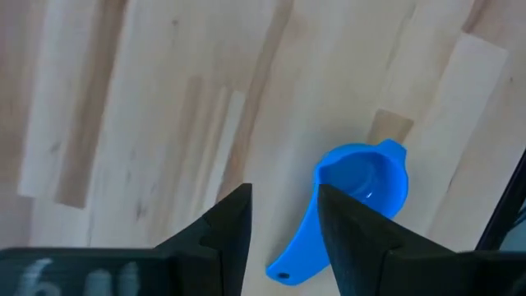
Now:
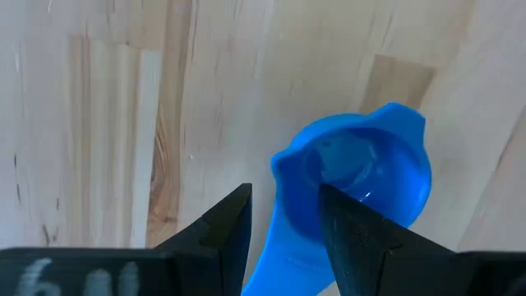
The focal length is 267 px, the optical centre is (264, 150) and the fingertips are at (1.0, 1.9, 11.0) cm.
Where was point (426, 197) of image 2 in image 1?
[404, 198]
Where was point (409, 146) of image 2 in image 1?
[396, 166]
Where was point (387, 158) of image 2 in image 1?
[382, 173]
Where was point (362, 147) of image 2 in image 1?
[369, 165]
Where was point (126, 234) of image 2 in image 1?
[198, 212]
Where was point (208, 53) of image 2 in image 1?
[275, 96]
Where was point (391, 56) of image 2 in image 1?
[388, 110]
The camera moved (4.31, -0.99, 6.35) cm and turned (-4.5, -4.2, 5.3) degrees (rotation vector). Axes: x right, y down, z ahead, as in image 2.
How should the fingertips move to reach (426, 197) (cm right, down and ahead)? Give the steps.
In image 1: (404, 198)
Lens distortion: small
Without the rotation = (404, 198) rotated by (4.5, 4.2, -5.3) degrees = (432, 164)
Disparity in y = 164 - 197 = -33 px
Pixels from centre = 164 - 150 = 14 px
Depth = (focal length × move down - pixels from centre × move ahead) / disparity = (267 × (-0.99) - 14 × 6.35) / (-33) = (-264.33 - 88.9) / (-33) = -353.23 / (-33) = 10.7 cm
Right of the camera = (x - centre x) × depth / focal length = (426 - 264) × 10.7 / 267 = 6.5 cm
Down from the camera = (y - centre y) × depth / focal length = (197 - 150) × 10.7 / 267 = 1.9 cm
Offset = (right, down, depth) - fingertips = (6.5, 1.9, 10.7) - (1.0, 1.9, 11.0) = (5.5, 0.0, -0.3) cm
Would closing now pinch that exact spot? no
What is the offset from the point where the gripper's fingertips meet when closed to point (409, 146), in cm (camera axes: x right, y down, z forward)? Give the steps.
In image 1: (396, 166)
Lens distortion: small
Without the rotation = (396, 166) rotated by (4.5, 4.2, -5.3) degrees = (421, 132)
Disparity in y = 132 - 146 = -14 px
Pixels from centre = 132 - 150 = -18 px
Depth = (focal length × move down - pixels from centre × move ahead) / disparity = (267 × (-0.99) - (-18) × 6.35) / (-14) = (-264.33 - (-114.3)) / (-14) = -150.03 / (-14) = 10.7 cm
Right of the camera = (x - centre x) × depth / focal length = (409 - 264) × 10.7 / 267 = 5.8 cm
Down from the camera = (y - centre y) × depth / focal length = (146 - 150) × 10.7 / 267 = -0.2 cm
Offset = (right, down, depth) - fingertips = (5.8, -0.2, 10.7) - (1.0, 1.9, 11.0) = (4.8, -2.1, -0.3) cm
Would closing now pinch that exact spot? no
